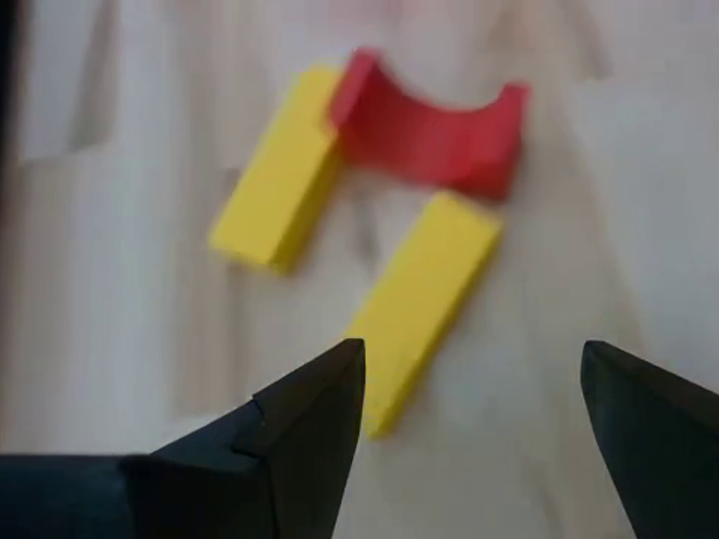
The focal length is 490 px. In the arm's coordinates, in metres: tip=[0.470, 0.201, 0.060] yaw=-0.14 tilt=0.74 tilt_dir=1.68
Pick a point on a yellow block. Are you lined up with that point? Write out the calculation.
Yellow block: pixel (421, 300)
Going straight down, the gripper lands at: (494, 386)
Offset right in the image ≈ -0.019 m
Offset up in the image ≈ 0.025 m
Image right, in the arm's axes = (cos(yaw), sin(yaw)) = (cos(-0.14), sin(-0.14)) = (0.990, -0.140)
Image up, in the arm's axes = (-sin(yaw), cos(yaw)) = (0.140, 0.990)
Move = offset right × image right + offset up × image up = -0.019 × (0.990, -0.140) + 0.025 × (0.140, 0.990) = (-0.015, 0.027) m
New position = tip + move = (0.470, 0.201) + (-0.015, 0.027) = (0.455, 0.228) m
Length of the move = √((-0.015)² + 0.027²) = 0.031 m
Lined up (within 0.02 m)? 0.031 ≥ 0.02, so no
